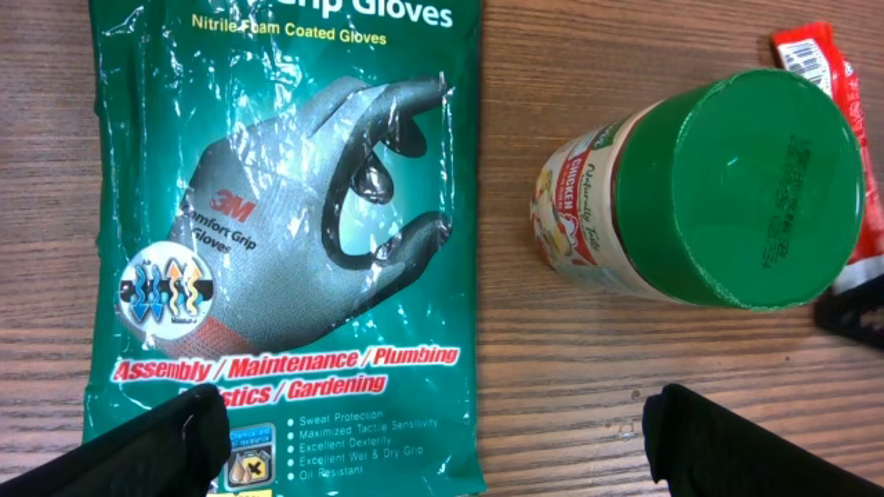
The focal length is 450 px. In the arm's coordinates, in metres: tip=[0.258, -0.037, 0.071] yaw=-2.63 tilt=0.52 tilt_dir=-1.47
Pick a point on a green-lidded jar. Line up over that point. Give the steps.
Green-lidded jar: at (698, 200)
Where the gripper would land: (396, 343)
Error right in the image ~ 0.070 m
Error up in the image ~ 0.048 m
Image right, in the arm's axes = (cos(yaw), sin(yaw)) = (cos(-2.63), sin(-2.63)) = (-0.872, -0.490)
Image up, in the arm's axes = (-sin(yaw), cos(yaw)) = (0.490, -0.872)
Move = error right * image right + error up * image up = 0.070 * (-0.872, -0.490) + 0.048 * (0.490, -0.872) = (-0.038, -0.076) m
Goal = tip + move = (0.258, -0.037) + (-0.038, -0.076) = (0.220, -0.113) m
Distance to move = sqrt((-0.038)**2 + (-0.076)**2) = 0.085 m
Already lined up (within 0.02 m)? 0.085 >= 0.02, so no
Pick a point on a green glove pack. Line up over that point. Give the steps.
Green glove pack: at (286, 108)
Where the gripper would land: (396, 343)
Error right in the image ~ -0.039 m
Error up in the image ~ 0.084 m
Image right, in the arm's axes = (cos(yaw), sin(yaw)) = (cos(-2.63), sin(-2.63)) = (-0.872, -0.490)
Image up, in the arm's axes = (-sin(yaw), cos(yaw)) = (0.490, -0.872)
Move = error right * image right + error up * image up = -0.039 * (-0.872, -0.490) + 0.084 * (0.490, -0.872) = (0.075, -0.054) m
Goal = tip + move = (0.258, -0.037) + (0.075, -0.054) = (0.333, -0.091) m
Distance to move = sqrt(0.075**2 + (-0.054)**2) = 0.092 m
Already lined up (within 0.02 m)? 0.092 >= 0.02, so no
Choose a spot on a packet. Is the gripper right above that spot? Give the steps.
Packet: at (811, 57)
Where the gripper would land: (396, 343)
Error right in the image ~ 0.207 m
Error up in the image ~ 0.134 m
Image right, in the arm's axes = (cos(yaw), sin(yaw)) = (cos(-2.63), sin(-2.63)) = (-0.872, -0.490)
Image up, in the arm's axes = (-sin(yaw), cos(yaw)) = (0.490, -0.872)
Move = error right * image right + error up * image up = 0.207 * (-0.872, -0.490) + 0.134 * (0.490, -0.872) = (-0.115, -0.218) m
Goal = tip + move = (0.258, -0.037) + (-0.115, -0.218) = (0.143, -0.255) m
Distance to move = sqrt((-0.115)**2 + (-0.218)**2) = 0.246 m
Lined up (within 0.02 m)? 0.246 >= 0.02, so no
